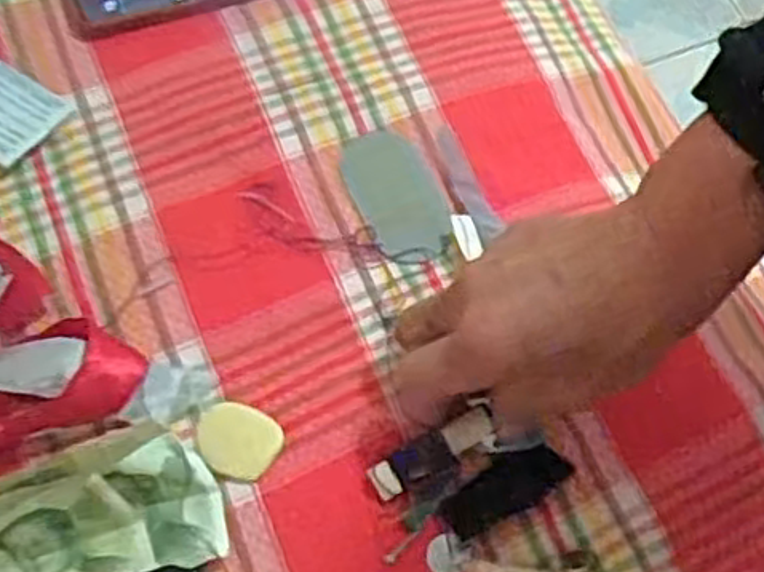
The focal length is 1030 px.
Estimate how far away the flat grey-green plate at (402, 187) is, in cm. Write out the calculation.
Endpoints: (364, 134), (433, 259)
Real size ~ 7.1 cm
Size in the image = sqrt((433 - 364)**2 + (259 - 134)**2) = 143 px
Distance = focal length * real size / size in the image = 1030 * 7.1 / 143 = 51.1 cm
